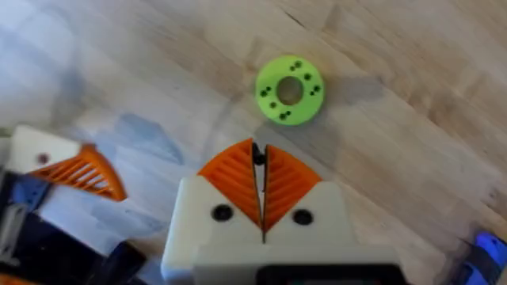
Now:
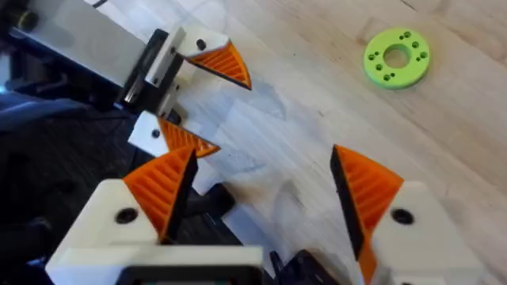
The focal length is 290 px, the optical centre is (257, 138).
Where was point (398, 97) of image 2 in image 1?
[296, 131]
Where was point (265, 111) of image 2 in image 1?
[156, 158]
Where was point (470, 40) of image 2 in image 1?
[361, 63]
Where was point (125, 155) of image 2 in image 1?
hidden
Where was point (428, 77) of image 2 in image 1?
[324, 106]
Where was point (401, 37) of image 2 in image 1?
[292, 68]
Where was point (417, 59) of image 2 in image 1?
[311, 94]
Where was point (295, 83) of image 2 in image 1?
[184, 124]
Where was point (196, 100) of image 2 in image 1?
hidden
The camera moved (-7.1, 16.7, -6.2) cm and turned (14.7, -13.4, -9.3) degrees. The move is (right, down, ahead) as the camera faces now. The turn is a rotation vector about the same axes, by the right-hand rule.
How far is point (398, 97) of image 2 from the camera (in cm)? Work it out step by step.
Same point in image 1: (296, 131)
Lens distortion: small
Corrected for the turn = (296, 131) rotated by (-14.7, 13.4, 9.3) degrees = (365, 222)
Disparity in y = 222 - 97 = 125 px
Pixels from centre = 222 - 138 = 84 px
Depth = (focal length * move down - pixels from centre * move ahead) / disparity = (290 * 16.7 - 84 * (-6.2)) / 125 = (4843 - (-520.8)) / 125 = 5363.8 / 125 = 42.9 cm
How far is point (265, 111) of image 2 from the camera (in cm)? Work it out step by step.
Same point in image 1: (156, 158)
Lens distortion: small
Corrected for the turn = (156, 158) rotated by (-14.7, 13.4, 9.3) degrees = (217, 221)
Disparity in y = 221 - 111 = 110 px
Pixels from centre = 221 - 138 = 83 px
Depth = (focal length * move down - pixels from centre * move ahead) / disparity = (290 * 16.7 - 83 * (-6.2)) / 110 = (4843 - (-514.6)) / 110 = 5357.6 / 110 = 48.7 cm
